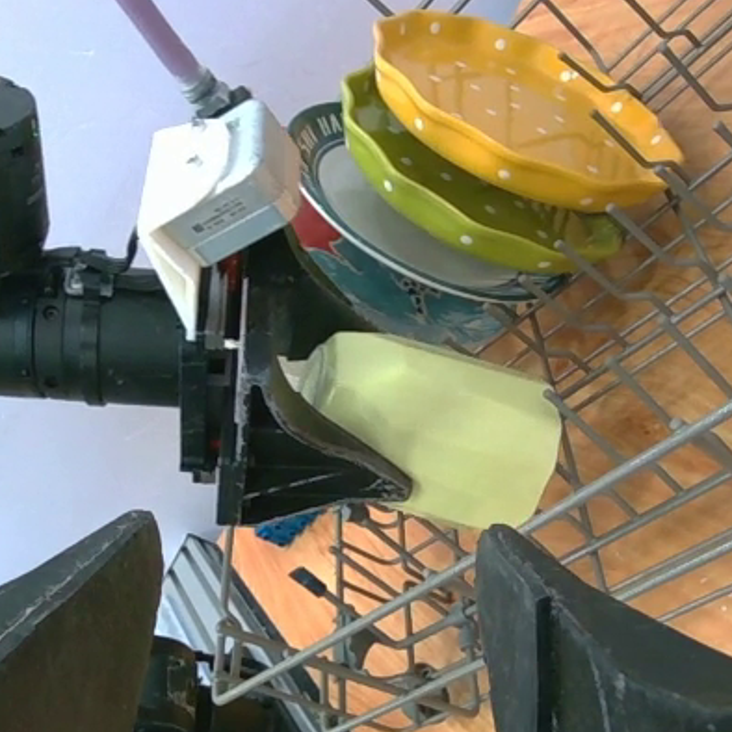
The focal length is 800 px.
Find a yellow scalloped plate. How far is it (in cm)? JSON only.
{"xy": [517, 108], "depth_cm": 46.6}
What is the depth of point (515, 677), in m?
0.109
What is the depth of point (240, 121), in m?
0.250
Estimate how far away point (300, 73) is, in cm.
77.7
